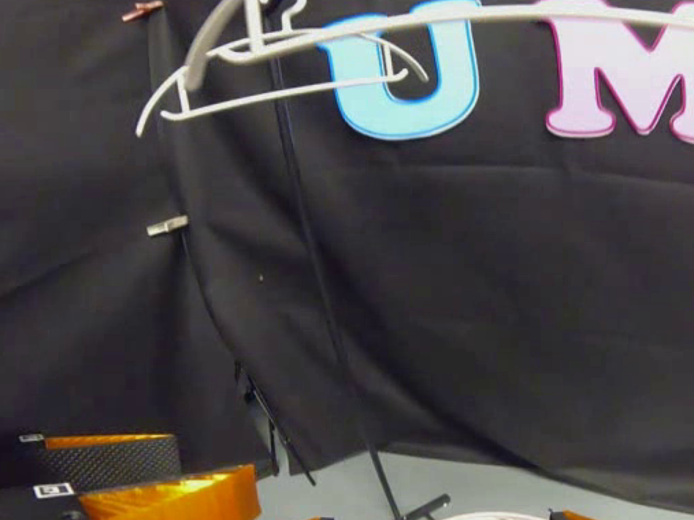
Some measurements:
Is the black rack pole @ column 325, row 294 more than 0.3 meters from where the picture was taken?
Yes

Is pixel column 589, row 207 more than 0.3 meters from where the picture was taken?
Yes

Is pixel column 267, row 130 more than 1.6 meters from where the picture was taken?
No

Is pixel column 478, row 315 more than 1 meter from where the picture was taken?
No

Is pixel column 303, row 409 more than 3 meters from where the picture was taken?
No

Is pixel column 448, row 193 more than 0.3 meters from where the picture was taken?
Yes

